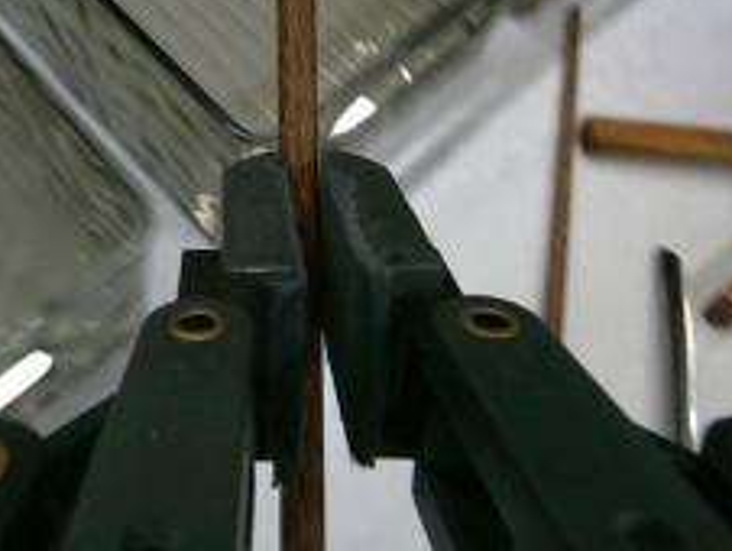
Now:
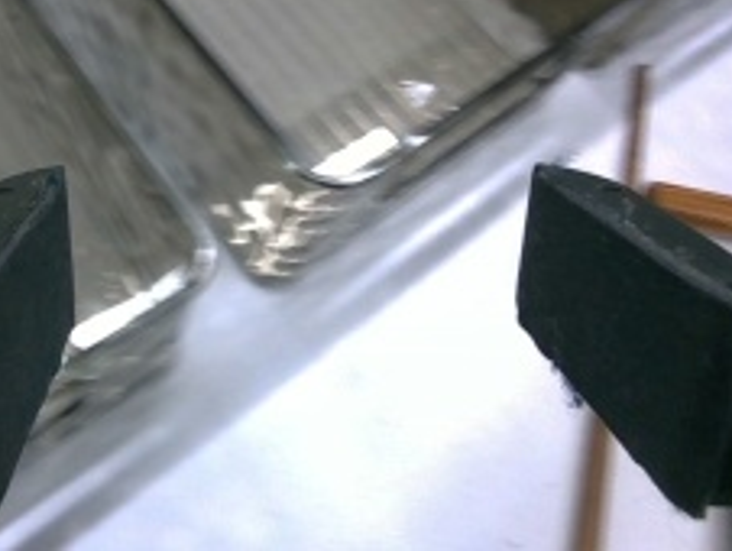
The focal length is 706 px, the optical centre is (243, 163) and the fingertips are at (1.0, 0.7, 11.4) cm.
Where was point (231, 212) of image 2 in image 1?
[185, 177]
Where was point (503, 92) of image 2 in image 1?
[423, 40]
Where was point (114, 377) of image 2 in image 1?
[81, 343]
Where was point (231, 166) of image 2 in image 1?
[178, 136]
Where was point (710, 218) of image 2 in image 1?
[644, 145]
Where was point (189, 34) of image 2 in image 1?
[124, 17]
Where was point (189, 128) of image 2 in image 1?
[136, 104]
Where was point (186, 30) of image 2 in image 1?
[121, 14]
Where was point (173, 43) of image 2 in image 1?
[111, 27]
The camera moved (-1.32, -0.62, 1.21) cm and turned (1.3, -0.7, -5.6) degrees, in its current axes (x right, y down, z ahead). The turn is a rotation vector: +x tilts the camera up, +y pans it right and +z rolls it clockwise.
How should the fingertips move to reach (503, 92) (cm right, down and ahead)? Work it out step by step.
In image 1: (423, 40)
Lens distortion: small
Corrected for the turn = (423, 40) rotated by (-1.3, 0.7, 5.6) degrees = (442, 75)
Disparity in x = 442 - 503 = -61 px
Pixels from centre = 442 - 243 = 199 px
Depth = (focal length * move right - pixels from centre * move ahead) / disparity = (706 * (-1.32) - 199 * 1.21) / (-61) = (-931.92 - 240.79) / (-61) = -1172.71 / (-61) = 19.2 cm
Right of the camera = (x - centre x) * depth / focal length = (503 - 243) * 19.2 / 706 = 7.1 cm
Down from the camera = (y - centre y) * depth / focal length = (92 - 163) * 19.2 / 706 = -1.9 cm
Offset = (right, down, depth) - fingertips = (7.1, -1.9, 19.2) - (1.0, 0.7, 11.4) = (6.1, -2.6, 7.8) cm
Would the fingertips close on that exact spot? no
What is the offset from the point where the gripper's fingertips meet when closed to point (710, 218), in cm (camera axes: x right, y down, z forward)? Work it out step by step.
In image 1: (644, 145)
Lens distortion: small
Corrected for the turn = (644, 145) rotated by (-1.3, 0.7, 5.6) degrees = (655, 201)
Disparity in x = 655 - 710 = -55 px
Pixels from centre = 655 - 243 = 412 px
Depth = (focal length * move right - pixels from centre * move ahead) / disparity = (706 * (-1.32) - 412 * 1.21) / (-55) = (-931.92 - 498.52) / (-55) = -1430.44 / (-55) = 26.0 cm
Right of the camera ~ 17.4 cm
Down from the camera ~ 2.1 cm
Offset = (right, down, depth) - fingertips = (17.4, 2.1, 26.0) - (1.0, 0.7, 11.4) = (16.4, 1.4, 14.6) cm
Would the fingertips close on that exact spot? no
